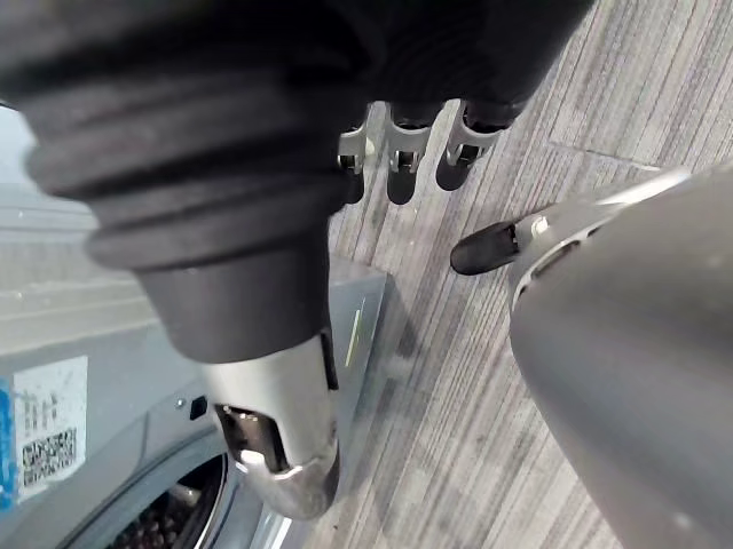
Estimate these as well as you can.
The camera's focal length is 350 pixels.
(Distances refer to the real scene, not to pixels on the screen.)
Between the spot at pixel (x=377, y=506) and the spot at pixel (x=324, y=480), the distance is 75 cm.
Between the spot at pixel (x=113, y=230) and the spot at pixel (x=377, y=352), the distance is 64 cm.
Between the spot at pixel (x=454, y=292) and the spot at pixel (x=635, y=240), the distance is 49 cm.
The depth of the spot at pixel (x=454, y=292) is 60 cm.
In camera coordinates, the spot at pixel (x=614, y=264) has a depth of 12 cm.
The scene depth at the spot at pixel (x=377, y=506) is 71 cm.
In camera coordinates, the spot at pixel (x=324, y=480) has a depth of 8 cm.
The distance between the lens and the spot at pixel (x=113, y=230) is 5 cm.
